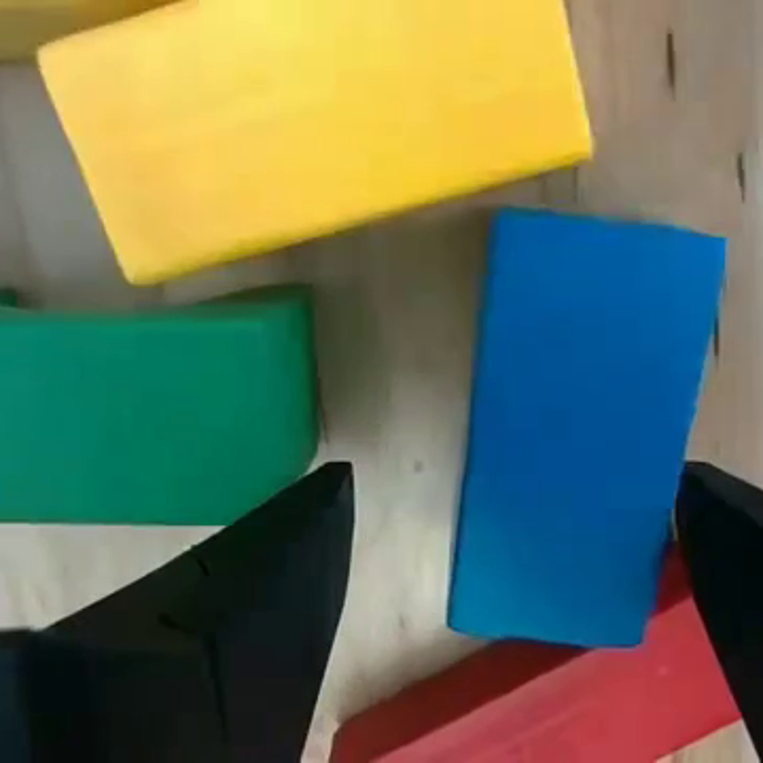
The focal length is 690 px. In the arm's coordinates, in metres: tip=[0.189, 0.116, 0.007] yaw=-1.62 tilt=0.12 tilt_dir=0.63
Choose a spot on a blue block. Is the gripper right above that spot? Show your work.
Blue block: pixel (581, 427)
Spot straight below the gripper: (535, 500)
Error right in the image ≈ 0.005 m
Error up in the image ≈ 0.017 m
Image right, in the arm's axes = (cos(yaw), sin(yaw)) = (cos(-1.62), sin(-1.62)) = (-0.049, -0.999)
Image up, in the arm's axes = (-sin(yaw), cos(yaw)) = (0.999, -0.049)
Move = error right × image right + error up × image up = 0.005 × (-0.049, -0.999) + 0.017 × (0.999, -0.049) = (0.017, -0.006) m
Target = tip + move = (0.189, 0.116) + (0.017, -0.006) = (0.206, 0.110) m
Distance to move = √(0.017² + (-0.006)²) = 0.018 m
Lined up (within 0.02 m)? 0.018 < 0.02, so yes
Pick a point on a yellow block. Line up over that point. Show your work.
Yellow block: pixel (312, 115)
Spot straight below the gripper: (535, 500)
Error right in the image ≈ -0.028 m
Error up in the image ≈ 0.056 m
Image right, in the arm's axes = (cos(yaw), sin(yaw)) = (cos(-1.62), sin(-1.62)) = (-0.049, -0.999)
Image up, in the arm's axes = (-sin(yaw), cos(yaw)) = (0.999, -0.049)
Move = error right × image right + error up × image up = -0.028 × (-0.049, -0.999) + 0.056 × (0.999, -0.049) = (0.057, 0.025) m
Target = tip + move = (0.189, 0.116) + (0.057, 0.025) = (0.246, 0.141) m
Distance to move = √(0.057² + 0.025²) = 0.062 m
Lined up to begin with (within 0.02 m)? 0.062 ≥ 0.02, so no
